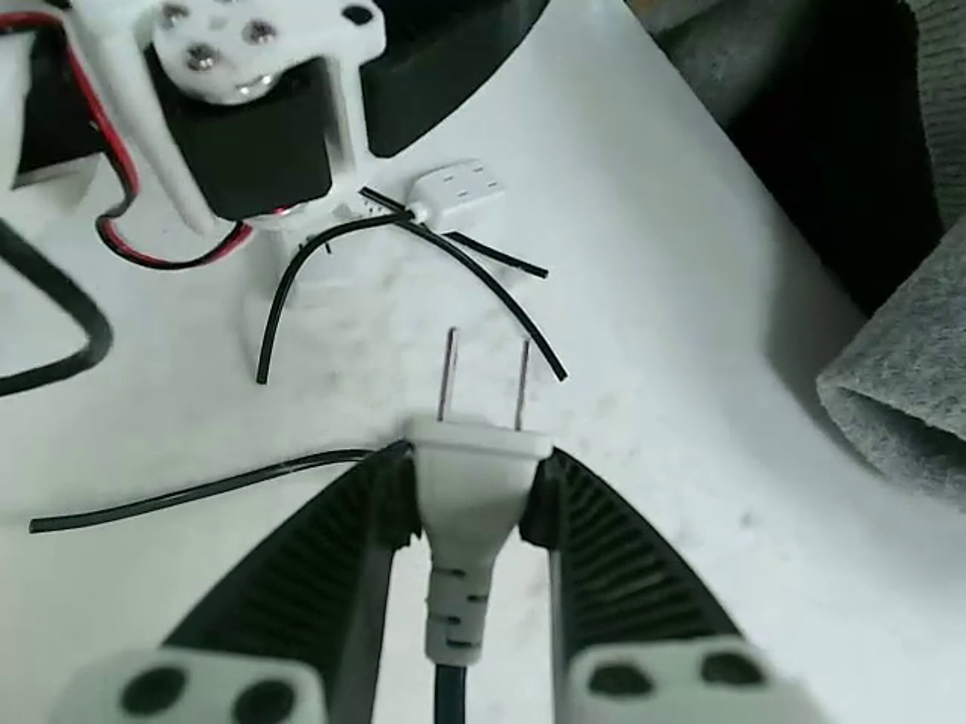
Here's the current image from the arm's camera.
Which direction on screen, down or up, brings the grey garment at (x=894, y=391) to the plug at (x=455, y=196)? up
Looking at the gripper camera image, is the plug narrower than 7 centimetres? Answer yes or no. Yes.
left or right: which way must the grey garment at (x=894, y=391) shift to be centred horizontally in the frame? left
